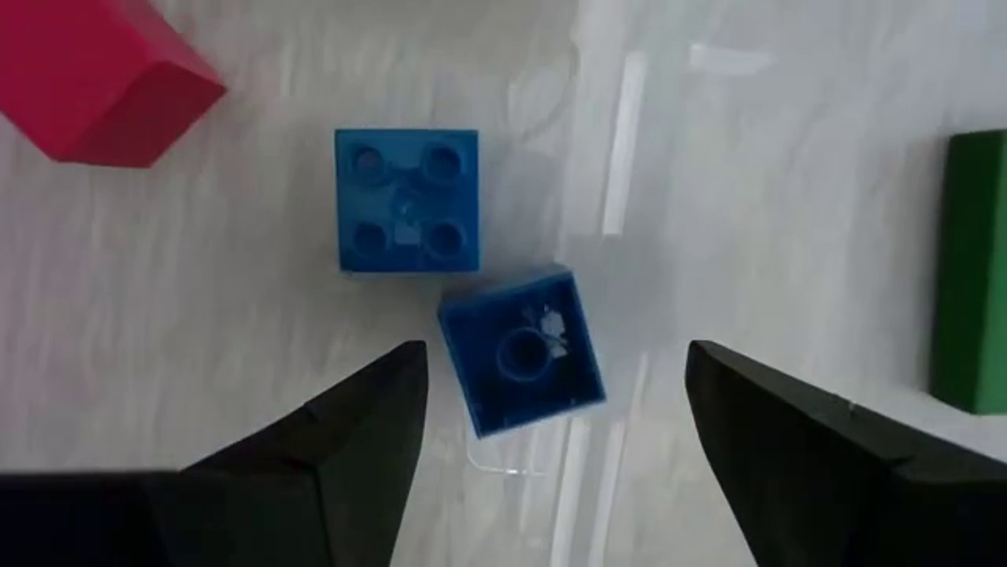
Between the green brick at (970, 314) and the blue square block at (406, 170), what's the distance?
Answer: 15.7 cm
The blue square block at (406, 170) or the green brick: which one is farther away from the camera?
Answer: The green brick
How wide does the blue square block at (406, 170) measure?
Answer: 3.1 cm
How far off is the red square block at (110, 85) from whoever took this picture?
Answer: 10.2 cm
